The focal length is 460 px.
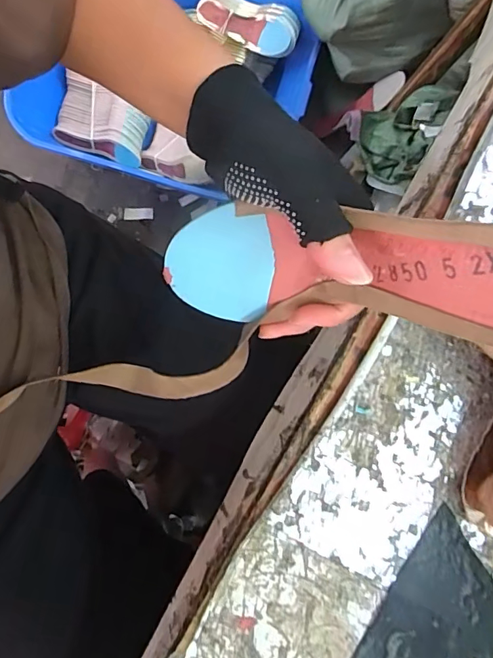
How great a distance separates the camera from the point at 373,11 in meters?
0.850

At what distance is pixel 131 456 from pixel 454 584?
2.333 feet

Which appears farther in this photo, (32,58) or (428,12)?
(428,12)

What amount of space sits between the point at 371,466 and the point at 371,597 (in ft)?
0.265

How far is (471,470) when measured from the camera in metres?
0.353

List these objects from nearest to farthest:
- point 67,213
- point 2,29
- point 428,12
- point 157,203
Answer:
point 2,29
point 67,213
point 428,12
point 157,203

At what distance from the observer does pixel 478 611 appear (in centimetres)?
34.9

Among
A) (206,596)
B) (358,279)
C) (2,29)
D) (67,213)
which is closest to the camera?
(358,279)

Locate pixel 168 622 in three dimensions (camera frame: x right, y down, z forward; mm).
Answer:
(-67, 227, 391)

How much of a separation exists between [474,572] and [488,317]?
0.225m

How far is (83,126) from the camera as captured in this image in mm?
991

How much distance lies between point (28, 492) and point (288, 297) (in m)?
0.368

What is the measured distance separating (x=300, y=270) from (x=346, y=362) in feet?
0.375

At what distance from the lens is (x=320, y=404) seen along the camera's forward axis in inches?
13.49

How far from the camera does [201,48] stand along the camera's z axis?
25.3 cm

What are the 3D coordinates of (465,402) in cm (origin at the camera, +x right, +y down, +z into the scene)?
(14.9, 4.6, 35.7)

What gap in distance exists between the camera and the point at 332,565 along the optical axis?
0.335 meters

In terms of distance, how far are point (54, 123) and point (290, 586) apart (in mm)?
1050

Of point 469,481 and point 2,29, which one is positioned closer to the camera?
point 2,29

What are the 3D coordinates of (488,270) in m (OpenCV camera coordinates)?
(0.093, -0.026, 0.196)

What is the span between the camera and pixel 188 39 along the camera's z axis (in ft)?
0.840

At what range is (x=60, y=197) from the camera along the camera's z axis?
46.5 cm

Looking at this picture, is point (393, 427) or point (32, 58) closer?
point (32, 58)
